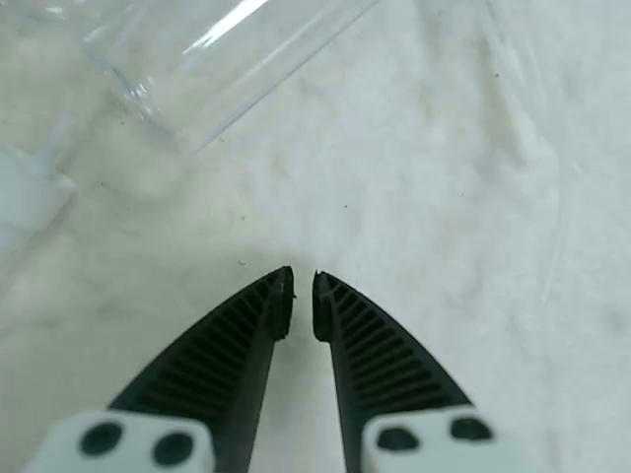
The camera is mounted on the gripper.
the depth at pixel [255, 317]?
11.5cm

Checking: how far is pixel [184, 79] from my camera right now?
16.1cm

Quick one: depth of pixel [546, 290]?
15.7cm

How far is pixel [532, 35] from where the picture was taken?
16.1cm

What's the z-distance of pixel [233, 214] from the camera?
15.5cm

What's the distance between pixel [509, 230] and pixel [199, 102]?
11.9cm

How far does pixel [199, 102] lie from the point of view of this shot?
16.0cm

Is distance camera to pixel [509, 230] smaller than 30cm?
yes

